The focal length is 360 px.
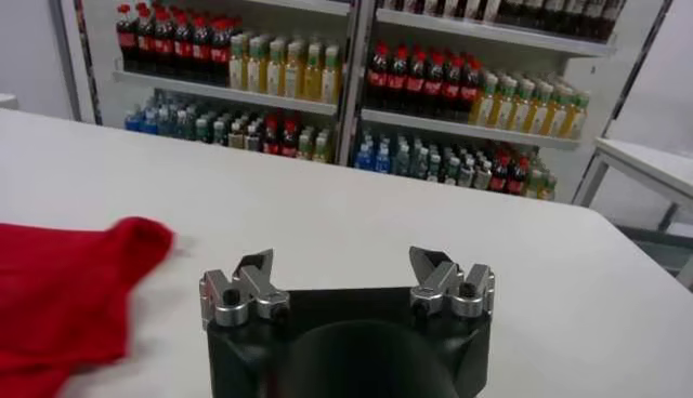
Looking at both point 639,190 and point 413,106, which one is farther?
point 639,190

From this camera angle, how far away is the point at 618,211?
229.1 cm

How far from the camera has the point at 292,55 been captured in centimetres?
136.7

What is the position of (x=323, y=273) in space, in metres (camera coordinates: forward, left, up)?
(0.392, 0.030, -0.076)

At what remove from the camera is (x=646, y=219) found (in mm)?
2306

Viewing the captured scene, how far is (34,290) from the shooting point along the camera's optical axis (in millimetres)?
300

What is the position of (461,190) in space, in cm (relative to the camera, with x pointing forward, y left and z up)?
(64.4, -20.0, 2.2)

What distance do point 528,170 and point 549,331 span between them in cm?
128.9

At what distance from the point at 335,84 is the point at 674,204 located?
2228mm

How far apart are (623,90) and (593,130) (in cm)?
18.2

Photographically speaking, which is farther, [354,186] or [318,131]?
[318,131]

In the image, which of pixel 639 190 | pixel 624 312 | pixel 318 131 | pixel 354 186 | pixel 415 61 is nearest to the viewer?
pixel 624 312

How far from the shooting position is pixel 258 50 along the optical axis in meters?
1.367

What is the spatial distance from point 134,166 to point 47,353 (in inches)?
13.82

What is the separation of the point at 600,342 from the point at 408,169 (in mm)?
1206

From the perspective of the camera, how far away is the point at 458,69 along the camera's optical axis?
1368 millimetres

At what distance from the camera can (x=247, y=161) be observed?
628 millimetres

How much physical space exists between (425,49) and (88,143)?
120.5cm

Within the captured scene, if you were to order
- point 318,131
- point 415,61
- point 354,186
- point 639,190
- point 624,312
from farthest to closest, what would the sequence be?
point 639,190
point 318,131
point 415,61
point 354,186
point 624,312

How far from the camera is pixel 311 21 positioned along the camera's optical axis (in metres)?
1.585

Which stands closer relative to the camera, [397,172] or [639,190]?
[397,172]

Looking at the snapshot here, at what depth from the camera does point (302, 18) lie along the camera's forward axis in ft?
5.187

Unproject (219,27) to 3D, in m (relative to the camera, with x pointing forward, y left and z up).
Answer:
(1.354, 0.499, 0.667)
